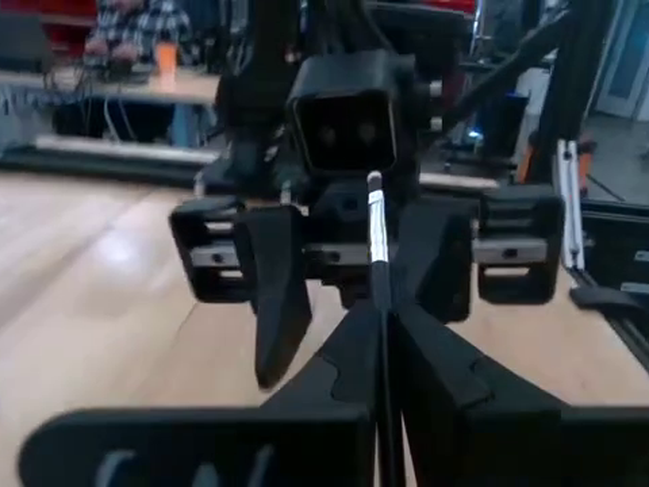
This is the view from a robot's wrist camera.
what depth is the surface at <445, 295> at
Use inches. 7.1 in.
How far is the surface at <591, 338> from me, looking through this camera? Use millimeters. 328 mm.
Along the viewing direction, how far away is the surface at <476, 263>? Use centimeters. 19.9 cm.
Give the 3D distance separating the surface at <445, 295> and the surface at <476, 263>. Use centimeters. 3.0 cm.
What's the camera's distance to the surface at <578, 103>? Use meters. 0.472 m.
